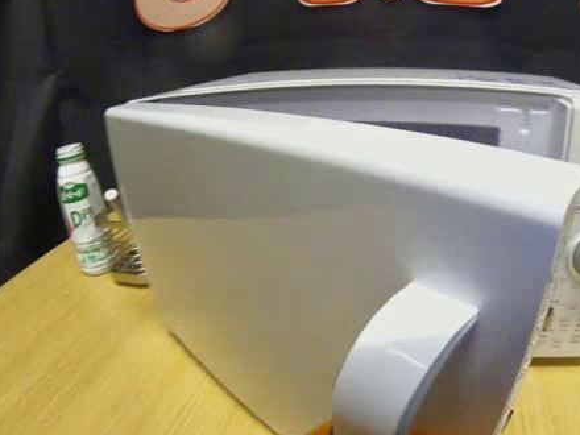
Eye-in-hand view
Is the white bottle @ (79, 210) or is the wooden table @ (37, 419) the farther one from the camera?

The white bottle is the farther one.

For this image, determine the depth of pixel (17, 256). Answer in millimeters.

Maybe 927 mm.

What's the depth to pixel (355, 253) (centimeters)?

Around 13.0 cm.

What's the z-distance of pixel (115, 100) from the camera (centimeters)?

Close to 94.6 cm.

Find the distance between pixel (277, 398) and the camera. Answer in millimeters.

About 234 mm from the camera.

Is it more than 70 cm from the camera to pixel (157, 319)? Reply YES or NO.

NO.

